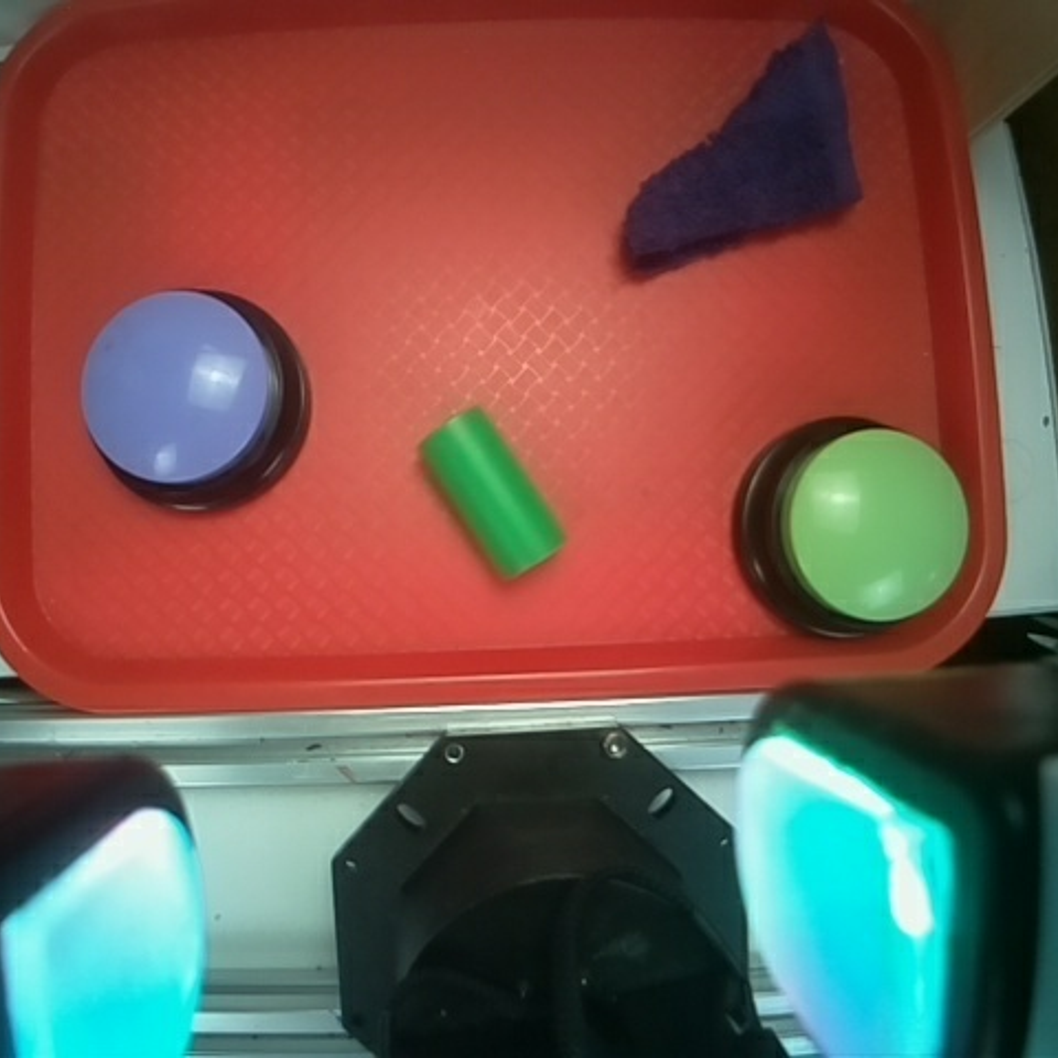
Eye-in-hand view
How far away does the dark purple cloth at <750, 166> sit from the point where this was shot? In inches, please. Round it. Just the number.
11
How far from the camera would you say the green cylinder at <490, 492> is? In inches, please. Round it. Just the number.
11
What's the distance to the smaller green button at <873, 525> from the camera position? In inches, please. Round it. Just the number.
10
